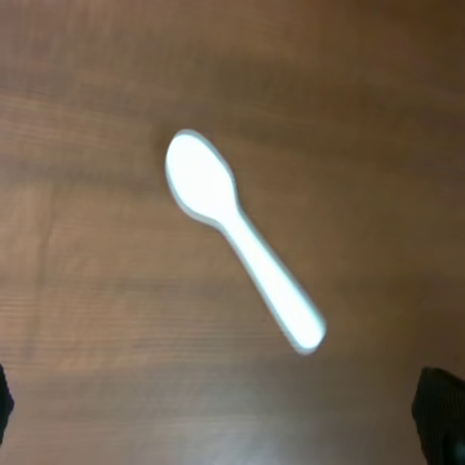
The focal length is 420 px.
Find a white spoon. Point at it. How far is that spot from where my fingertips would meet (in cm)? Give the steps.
Where the fingertips would meet: at (209, 385), depth ≈ 9.5 cm
White spoon: at (198, 173), depth ≈ 24.8 cm
Ahead = object depth - fingertip depth = 24.8 - 9.5 = 15.3 cm
Right of the fingertips ≈ -0.7 cm
Down from the fingertips ≈ -6.9 cm
Straight-line distance = √(ahead² + right² + down²) = √(15.3² + (-0.7)² + (-6.9)²) = 16.8 cm
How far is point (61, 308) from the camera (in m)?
0.226
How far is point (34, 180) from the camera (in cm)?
22.4
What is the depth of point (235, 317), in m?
0.262
